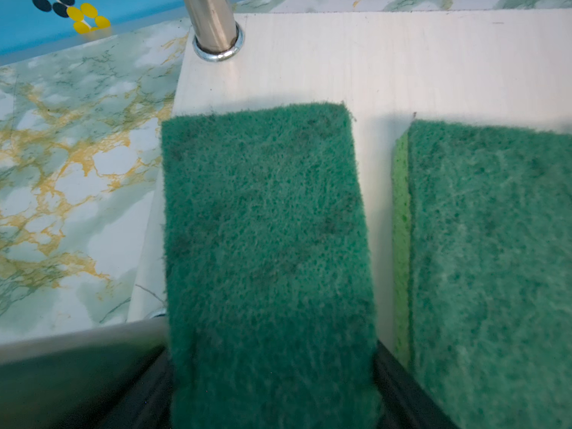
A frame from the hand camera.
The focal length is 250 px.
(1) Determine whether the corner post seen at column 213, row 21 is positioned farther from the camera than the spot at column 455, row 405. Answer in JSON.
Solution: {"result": true}
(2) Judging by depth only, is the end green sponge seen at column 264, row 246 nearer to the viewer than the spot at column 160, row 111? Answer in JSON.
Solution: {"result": true}
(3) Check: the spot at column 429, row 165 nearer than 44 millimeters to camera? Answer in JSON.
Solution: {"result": false}
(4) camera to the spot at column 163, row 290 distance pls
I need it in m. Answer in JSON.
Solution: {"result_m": 0.115}
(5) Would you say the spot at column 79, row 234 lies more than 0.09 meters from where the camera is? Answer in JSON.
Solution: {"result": true}
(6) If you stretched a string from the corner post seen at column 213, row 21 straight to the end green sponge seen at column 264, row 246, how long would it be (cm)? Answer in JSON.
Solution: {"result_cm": 12.0}
